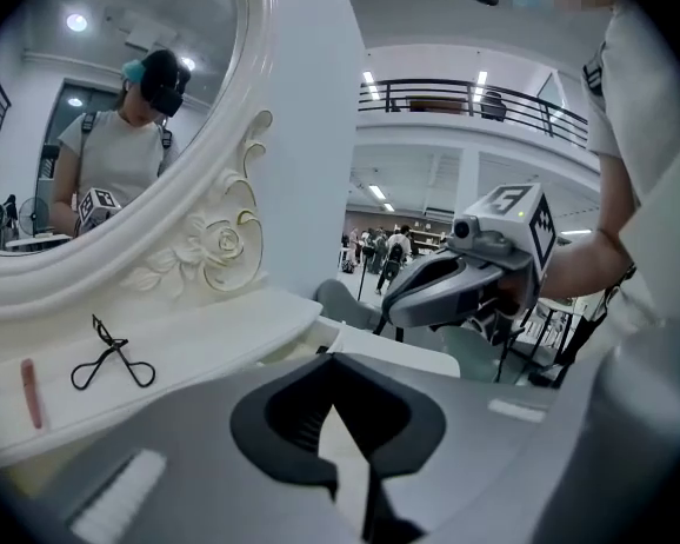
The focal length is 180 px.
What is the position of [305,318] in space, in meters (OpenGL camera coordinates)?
(-0.053, -0.071, -0.263)

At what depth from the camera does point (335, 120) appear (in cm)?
48.9

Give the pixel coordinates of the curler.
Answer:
(115, 347)

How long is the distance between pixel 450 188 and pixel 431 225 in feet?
3.098

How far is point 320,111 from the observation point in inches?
15.66

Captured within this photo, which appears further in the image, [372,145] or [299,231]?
[372,145]

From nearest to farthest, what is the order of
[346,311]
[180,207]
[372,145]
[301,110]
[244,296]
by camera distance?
[180,207] < [244,296] < [301,110] < [346,311] < [372,145]

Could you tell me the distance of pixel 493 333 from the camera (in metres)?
0.149

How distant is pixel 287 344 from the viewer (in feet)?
0.704

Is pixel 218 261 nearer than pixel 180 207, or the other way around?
pixel 180 207

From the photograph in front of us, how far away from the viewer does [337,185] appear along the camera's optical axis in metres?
0.615

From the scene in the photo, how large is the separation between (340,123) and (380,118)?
240.1 centimetres

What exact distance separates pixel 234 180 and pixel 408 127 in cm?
284.5

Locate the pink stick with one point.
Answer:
(31, 392)

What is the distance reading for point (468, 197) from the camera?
72.71 inches

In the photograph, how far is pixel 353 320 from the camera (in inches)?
31.54

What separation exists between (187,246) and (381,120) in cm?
299.9

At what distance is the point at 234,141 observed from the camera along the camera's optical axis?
191 mm

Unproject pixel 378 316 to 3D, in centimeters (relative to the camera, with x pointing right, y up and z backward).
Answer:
(19.3, -22.3, -87.2)
